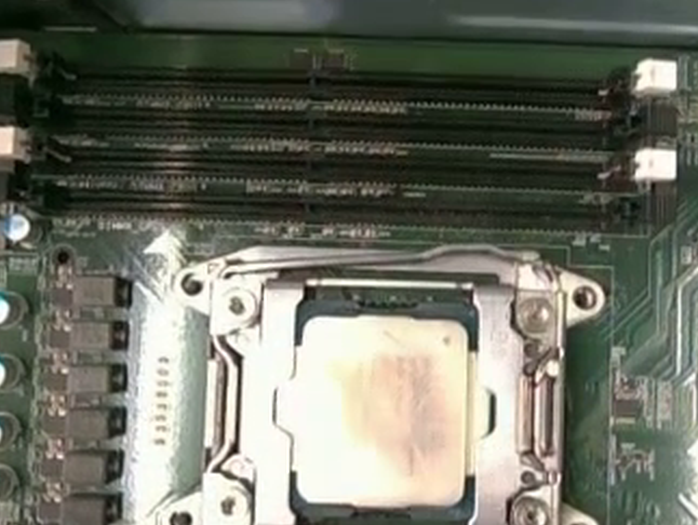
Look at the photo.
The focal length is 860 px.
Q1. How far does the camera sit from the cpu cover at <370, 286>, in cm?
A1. It's 20.1 cm away.

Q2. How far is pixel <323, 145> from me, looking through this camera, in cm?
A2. Around 21.1 cm.

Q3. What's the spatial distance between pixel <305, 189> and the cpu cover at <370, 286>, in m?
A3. Around 0.029 m, point to point.

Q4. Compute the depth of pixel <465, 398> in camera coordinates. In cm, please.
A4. It's roughly 19.4 cm from the lens.

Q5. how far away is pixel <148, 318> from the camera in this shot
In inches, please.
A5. Roughly 8.2 in from the viewpoint.

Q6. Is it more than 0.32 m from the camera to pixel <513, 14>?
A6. no

